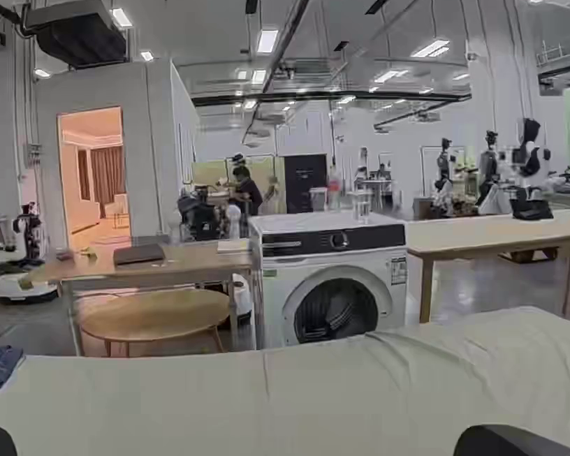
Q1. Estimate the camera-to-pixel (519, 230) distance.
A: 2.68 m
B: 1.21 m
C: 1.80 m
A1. C

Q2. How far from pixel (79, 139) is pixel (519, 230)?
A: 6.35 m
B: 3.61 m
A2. A

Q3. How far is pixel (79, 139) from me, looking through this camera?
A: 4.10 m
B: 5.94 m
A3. B

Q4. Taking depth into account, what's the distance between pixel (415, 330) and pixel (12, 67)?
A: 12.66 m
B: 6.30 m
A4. B

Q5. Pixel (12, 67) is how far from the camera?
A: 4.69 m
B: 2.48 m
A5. A

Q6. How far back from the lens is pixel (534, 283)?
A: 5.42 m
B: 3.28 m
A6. B

